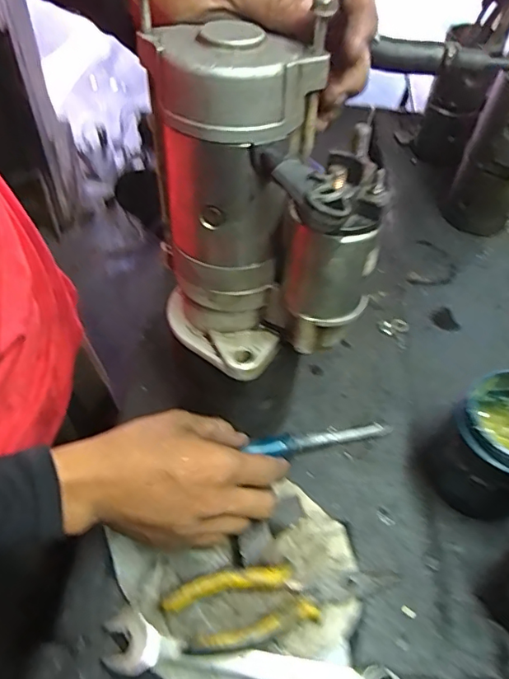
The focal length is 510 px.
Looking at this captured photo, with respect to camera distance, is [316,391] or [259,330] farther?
[316,391]

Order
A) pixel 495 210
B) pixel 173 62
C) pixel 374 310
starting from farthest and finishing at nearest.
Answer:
pixel 495 210 → pixel 374 310 → pixel 173 62

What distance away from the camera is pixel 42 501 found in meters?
0.308

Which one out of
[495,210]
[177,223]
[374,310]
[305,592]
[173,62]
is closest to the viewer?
[173,62]

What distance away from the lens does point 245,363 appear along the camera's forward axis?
0.364 meters

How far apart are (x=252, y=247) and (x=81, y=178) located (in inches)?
79.51

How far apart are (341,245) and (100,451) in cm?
19.9

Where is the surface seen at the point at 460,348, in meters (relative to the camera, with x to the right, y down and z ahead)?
(0.232, 0.010, 0.563)

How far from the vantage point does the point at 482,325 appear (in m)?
0.581

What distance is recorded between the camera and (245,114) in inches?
10.22

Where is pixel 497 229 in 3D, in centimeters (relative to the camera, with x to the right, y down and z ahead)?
(33.9, -15.3, 69.7)

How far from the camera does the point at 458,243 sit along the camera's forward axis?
0.680m

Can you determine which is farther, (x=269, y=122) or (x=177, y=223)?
(x=177, y=223)

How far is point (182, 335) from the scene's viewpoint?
0.390m

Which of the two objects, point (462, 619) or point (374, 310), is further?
point (374, 310)

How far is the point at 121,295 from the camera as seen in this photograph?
1.832 meters

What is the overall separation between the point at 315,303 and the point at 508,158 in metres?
0.336

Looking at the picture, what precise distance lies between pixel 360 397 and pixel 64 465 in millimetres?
303

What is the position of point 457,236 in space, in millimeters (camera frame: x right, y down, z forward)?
(279, -140, 688)

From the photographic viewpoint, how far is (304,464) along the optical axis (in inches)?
18.19

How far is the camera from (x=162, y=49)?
10.20 inches

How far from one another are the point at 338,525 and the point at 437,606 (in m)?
0.097

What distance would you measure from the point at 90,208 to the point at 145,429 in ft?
6.427
